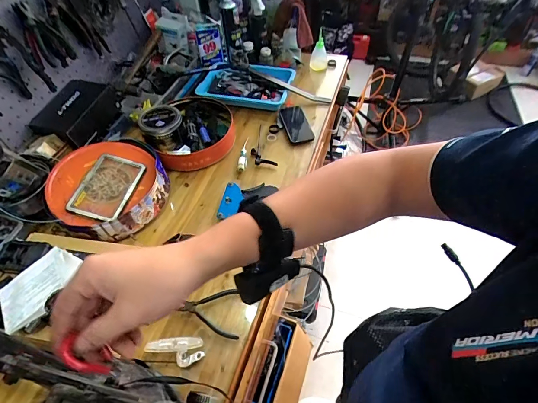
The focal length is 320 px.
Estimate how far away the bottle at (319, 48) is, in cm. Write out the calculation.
Edges: (321, 27), (315, 71)
Real span ≈ 17.1 cm
Span in pixels = √((321 − 315)² + (71 − 27)²) = 44 px
Depth = focal length × real span ÷ span in pixels = 320 × 17.1 ÷ 44 = 124.4 cm
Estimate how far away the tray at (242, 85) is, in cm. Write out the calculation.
Edges: (197, 85), (287, 97)
Real span ≈ 31.9 cm
Span in pixels = √((287 − 197)² + (97 − 85)²) = 91 px
Depth = focal length × real span ÷ span in pixels = 320 × 31.9 ÷ 91 = 112.2 cm
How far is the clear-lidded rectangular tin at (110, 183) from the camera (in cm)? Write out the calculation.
Edges: (123, 158), (87, 217)
Real span ≈ 17.6 cm
Span in pixels = √((123 − 87)² + (217 − 158)²) = 69 px
Depth = focal length × real span ÷ span in pixels = 320 × 17.6 ÷ 69 = 81.6 cm
